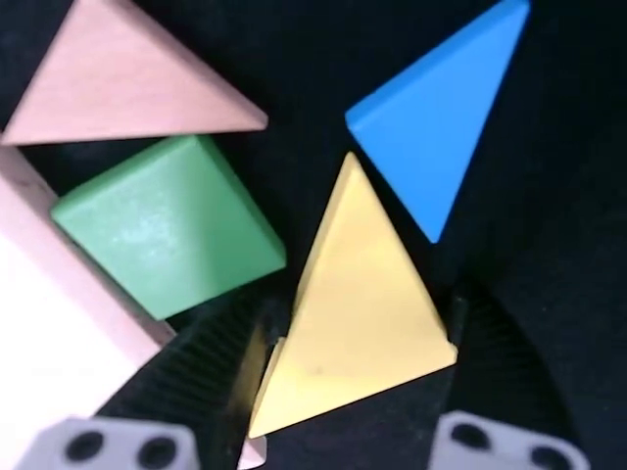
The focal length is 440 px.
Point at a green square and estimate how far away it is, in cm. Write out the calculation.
Position in the image: (166, 225)
Opposite edges: (122, 162), (212, 298)
Apparent size = √((212 - 122)² + (298 - 162)²) = 163 px
True size ≈ 3.4 cm
Depth = focal length · true size / apparent size = 440 · 3.4 / 163 = 9.2 cm
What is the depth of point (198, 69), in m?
0.07
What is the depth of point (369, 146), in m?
0.08
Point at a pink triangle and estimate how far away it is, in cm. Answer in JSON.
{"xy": [122, 93], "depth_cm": 7.3}
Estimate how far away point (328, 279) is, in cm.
10.2
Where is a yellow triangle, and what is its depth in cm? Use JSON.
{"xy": [354, 294], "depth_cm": 10.5}
